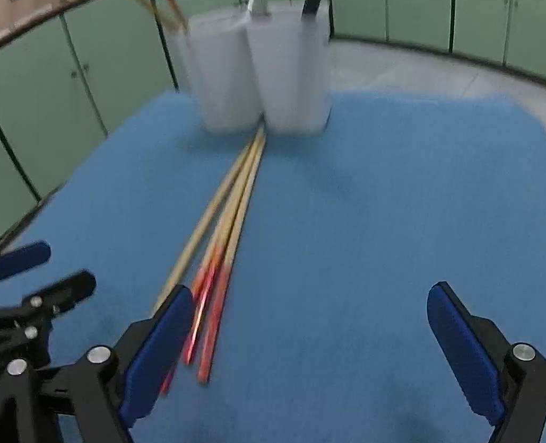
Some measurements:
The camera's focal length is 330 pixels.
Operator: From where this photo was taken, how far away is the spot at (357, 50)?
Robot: 1936 millimetres, roughly.
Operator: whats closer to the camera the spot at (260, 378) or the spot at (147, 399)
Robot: The spot at (147, 399) sits closer.
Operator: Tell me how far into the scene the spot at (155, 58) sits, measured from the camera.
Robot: Roughly 1336 millimetres.
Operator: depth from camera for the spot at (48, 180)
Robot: It's about 1198 millimetres away.
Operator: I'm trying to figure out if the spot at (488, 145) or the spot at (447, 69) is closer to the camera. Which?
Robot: The closer one is the spot at (488, 145).
